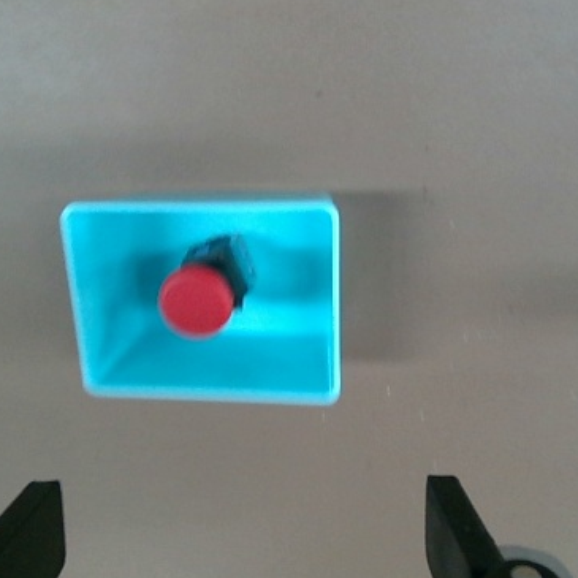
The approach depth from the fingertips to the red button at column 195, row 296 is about 149 millimetres.
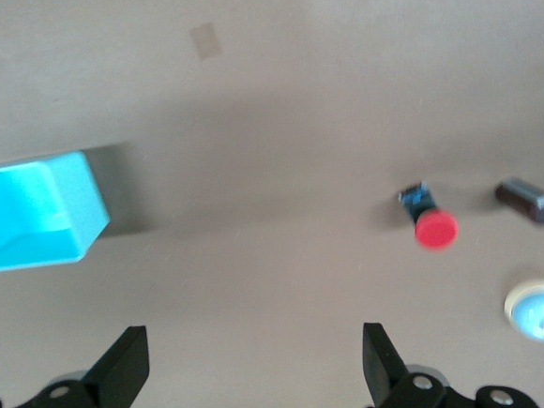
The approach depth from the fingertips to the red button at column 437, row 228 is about 166 millimetres.
